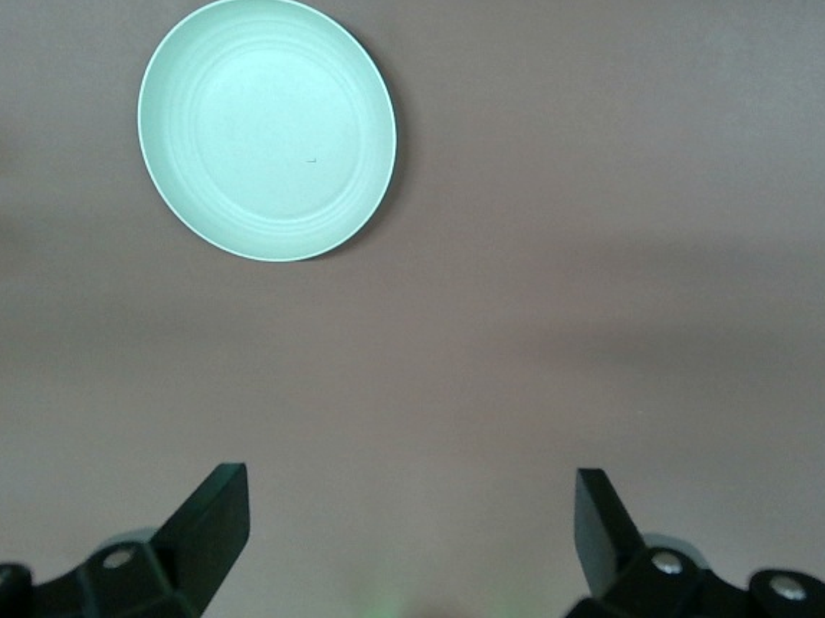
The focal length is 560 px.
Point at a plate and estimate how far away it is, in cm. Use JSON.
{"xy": [266, 121], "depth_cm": 49.8}
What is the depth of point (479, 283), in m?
0.53
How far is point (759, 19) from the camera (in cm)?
45.9
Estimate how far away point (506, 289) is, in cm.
52.9
